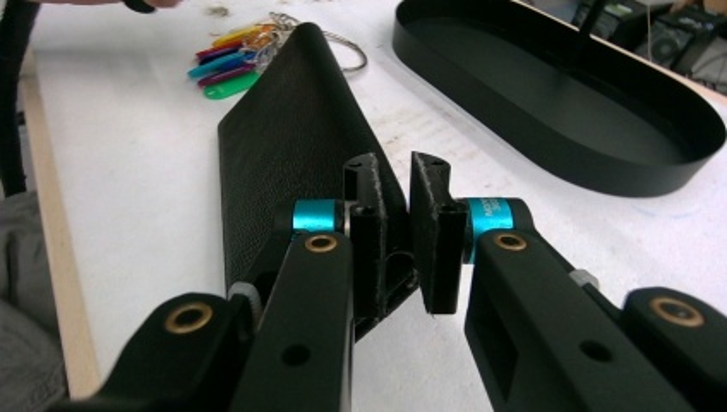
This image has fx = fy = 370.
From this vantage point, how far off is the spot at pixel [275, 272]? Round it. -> 8 centimetres
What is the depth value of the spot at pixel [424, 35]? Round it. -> 39 centimetres
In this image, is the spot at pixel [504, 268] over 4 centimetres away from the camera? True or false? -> true
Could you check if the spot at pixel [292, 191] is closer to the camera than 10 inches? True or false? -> true
